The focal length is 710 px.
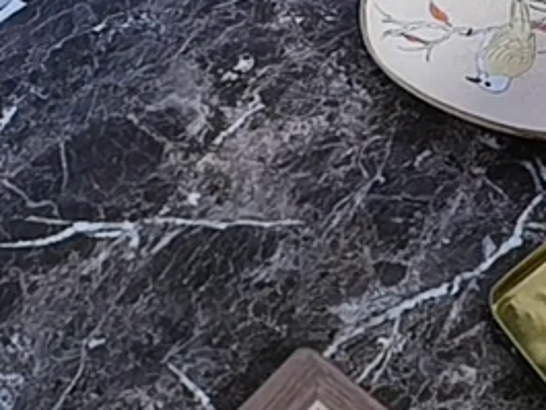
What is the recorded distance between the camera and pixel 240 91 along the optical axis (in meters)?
0.444

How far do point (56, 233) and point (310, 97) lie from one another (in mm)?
177

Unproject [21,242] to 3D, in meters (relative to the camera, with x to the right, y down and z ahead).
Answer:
(-0.142, 0.021, 0.382)

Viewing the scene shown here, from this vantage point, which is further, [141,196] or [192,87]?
[192,87]

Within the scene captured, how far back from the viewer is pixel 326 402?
30.8 cm

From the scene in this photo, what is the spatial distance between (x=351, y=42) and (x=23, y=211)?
241 millimetres

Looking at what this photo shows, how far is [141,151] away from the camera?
418 mm

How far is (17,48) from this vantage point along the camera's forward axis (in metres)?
0.471

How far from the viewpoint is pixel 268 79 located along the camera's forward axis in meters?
0.451

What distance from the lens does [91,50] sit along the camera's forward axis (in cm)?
46.8

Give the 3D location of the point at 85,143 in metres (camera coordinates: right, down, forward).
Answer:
(-0.114, -0.038, 0.422)

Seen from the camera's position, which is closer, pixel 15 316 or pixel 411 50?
pixel 15 316

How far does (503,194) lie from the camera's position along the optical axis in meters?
0.401

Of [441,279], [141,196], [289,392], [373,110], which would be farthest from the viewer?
[373,110]

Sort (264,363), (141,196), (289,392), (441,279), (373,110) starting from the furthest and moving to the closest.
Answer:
(373,110) → (141,196) → (441,279) → (264,363) → (289,392)

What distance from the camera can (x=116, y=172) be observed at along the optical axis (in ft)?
1.343

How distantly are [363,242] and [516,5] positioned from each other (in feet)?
0.748

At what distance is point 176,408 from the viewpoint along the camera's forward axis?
33.1 cm

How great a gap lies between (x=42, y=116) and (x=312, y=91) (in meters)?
0.173

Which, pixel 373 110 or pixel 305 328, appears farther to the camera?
pixel 373 110

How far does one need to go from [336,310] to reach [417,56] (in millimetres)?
182

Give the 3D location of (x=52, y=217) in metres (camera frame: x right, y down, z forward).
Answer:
(-0.126, 0.007, 0.391)

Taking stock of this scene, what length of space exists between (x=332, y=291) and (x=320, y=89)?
0.465 ft
